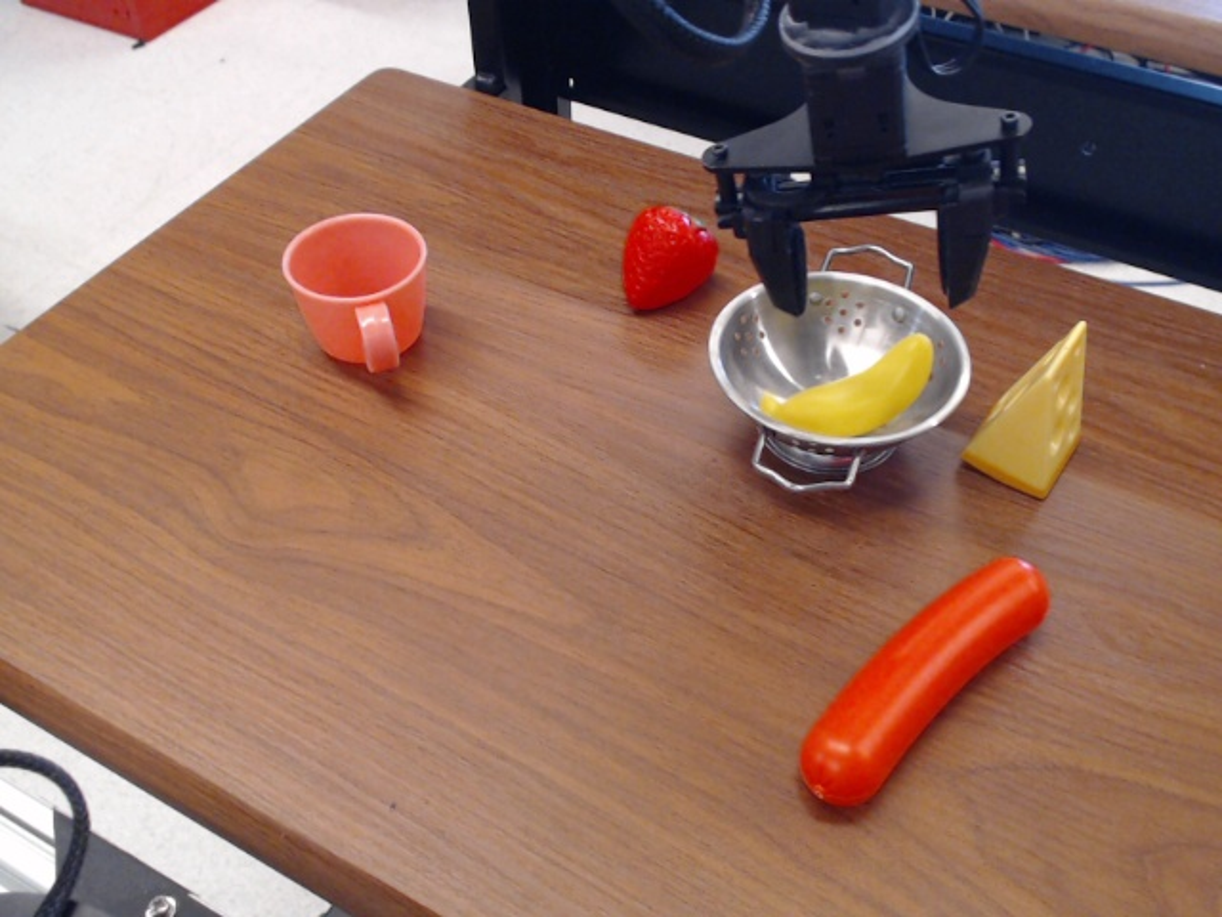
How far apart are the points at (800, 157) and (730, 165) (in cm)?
2.3
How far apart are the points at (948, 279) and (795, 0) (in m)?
0.116
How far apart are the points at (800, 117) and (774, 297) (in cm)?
6.4
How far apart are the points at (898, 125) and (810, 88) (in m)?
0.031
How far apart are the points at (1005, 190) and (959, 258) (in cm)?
2.7
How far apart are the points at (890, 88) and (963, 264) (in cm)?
7.4
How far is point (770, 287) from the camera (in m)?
0.417
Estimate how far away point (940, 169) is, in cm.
38.6
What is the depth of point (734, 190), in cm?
40.4
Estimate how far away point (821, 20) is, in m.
0.337
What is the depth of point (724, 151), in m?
0.389
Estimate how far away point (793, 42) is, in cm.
34.0
